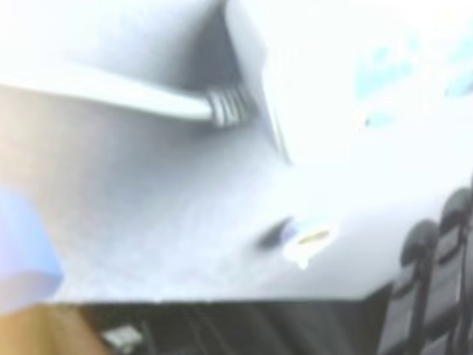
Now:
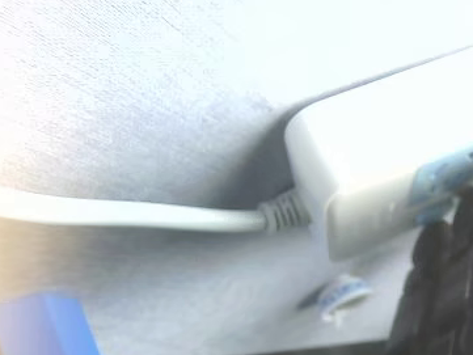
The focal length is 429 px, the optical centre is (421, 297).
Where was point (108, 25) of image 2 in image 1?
out of view
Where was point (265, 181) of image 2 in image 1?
[211, 72]
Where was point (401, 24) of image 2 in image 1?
out of view
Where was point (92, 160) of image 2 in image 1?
[35, 30]
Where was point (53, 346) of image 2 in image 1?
[8, 238]
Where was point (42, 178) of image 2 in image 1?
out of view
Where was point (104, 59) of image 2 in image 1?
out of view
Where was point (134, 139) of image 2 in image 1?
[76, 9]
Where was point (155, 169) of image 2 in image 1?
[99, 48]
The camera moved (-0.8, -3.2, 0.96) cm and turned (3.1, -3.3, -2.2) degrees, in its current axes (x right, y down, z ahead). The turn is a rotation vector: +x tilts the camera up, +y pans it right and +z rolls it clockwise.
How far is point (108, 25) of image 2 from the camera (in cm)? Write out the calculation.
In image 1: out of view, so can't triangulate
Depth ≈ 8.2 cm
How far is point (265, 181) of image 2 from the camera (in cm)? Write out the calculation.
In image 1: (211, 72)
Lens distortion: small
Without the rotation = (211, 72) rotated by (-3.1, 3.3, 2.2) degrees = (254, 99)
Parallax in y = 99 − 181 = -82 px
Pixels from centre = 99 − 297 = -198 px
Depth = (focal length × move down − pixels from centre × move ahead) ÷ parallax = (429 × (-3.2) − (-198) × 0.96) ÷ (-82) = (-1372.8 − (-190.08)) ÷ (-82) = -1182.72 ÷ (-82) = 14.4 cm
